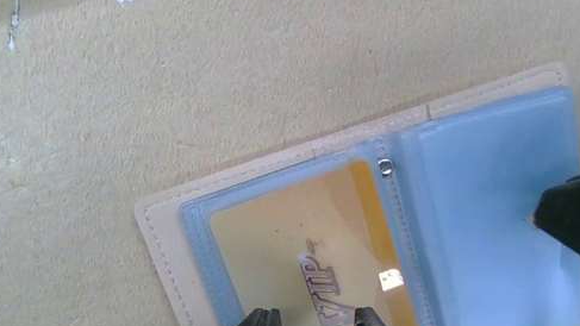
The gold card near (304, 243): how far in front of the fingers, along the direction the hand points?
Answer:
0.028 m
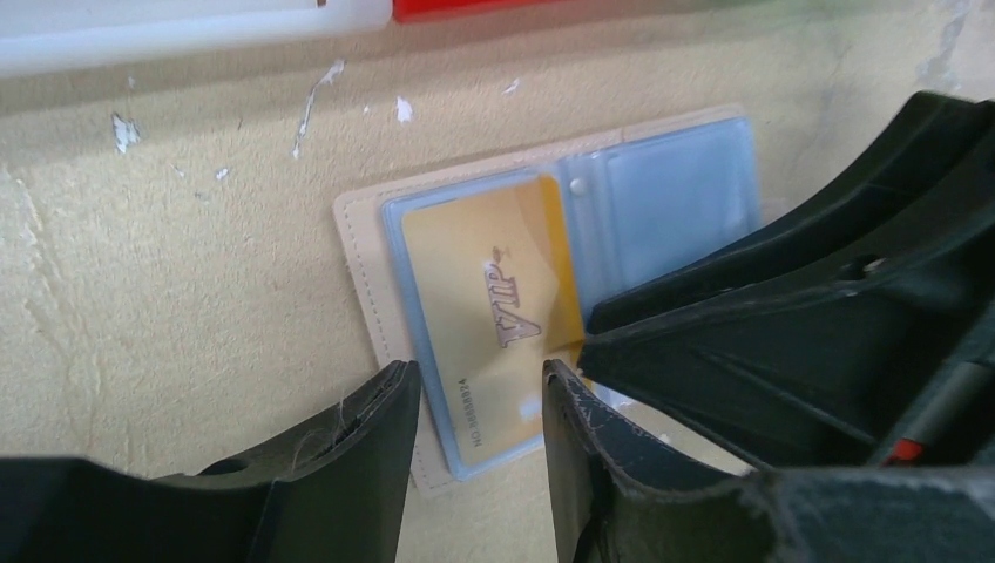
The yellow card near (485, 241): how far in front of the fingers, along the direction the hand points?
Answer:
0.041 m
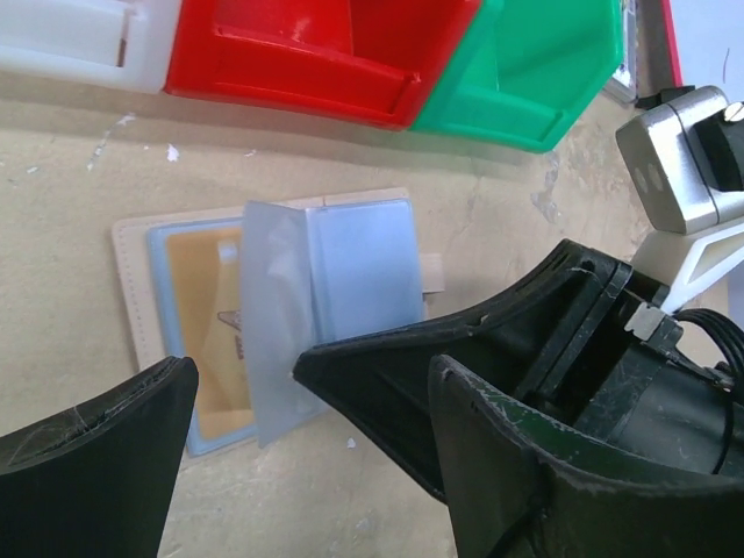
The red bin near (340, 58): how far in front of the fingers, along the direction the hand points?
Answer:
0.125 m
